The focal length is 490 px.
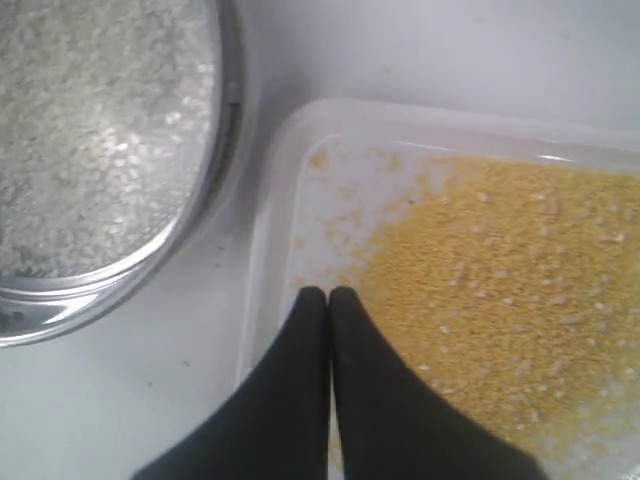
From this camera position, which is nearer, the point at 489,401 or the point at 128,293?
the point at 128,293

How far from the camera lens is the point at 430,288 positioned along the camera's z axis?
208 millimetres

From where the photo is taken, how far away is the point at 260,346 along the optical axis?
0.228 metres

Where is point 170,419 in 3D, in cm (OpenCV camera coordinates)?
(-7.3, 9.8, 24.4)

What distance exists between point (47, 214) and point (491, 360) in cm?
20.1

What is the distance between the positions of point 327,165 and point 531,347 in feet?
0.375

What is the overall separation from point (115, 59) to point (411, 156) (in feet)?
0.408

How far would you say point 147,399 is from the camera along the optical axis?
24.3 centimetres

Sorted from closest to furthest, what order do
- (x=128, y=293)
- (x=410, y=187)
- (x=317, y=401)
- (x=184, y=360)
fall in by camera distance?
(x=317, y=401) < (x=128, y=293) < (x=410, y=187) < (x=184, y=360)

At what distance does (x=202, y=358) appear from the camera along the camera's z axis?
0.771ft

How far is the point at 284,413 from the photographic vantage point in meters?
0.076

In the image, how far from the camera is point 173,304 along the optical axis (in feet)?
0.762

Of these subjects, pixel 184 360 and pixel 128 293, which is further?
pixel 184 360

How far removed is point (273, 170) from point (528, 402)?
0.484 feet

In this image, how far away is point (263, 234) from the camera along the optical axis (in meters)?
0.217

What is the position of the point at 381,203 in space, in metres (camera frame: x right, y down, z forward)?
(0.026, -0.007, 0.205)

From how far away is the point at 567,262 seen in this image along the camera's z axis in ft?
0.658

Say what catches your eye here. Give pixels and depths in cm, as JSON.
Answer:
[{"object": "sieve", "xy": [213, 189], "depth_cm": 20.3}, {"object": "tray", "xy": [273, 230], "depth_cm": 21.6}]
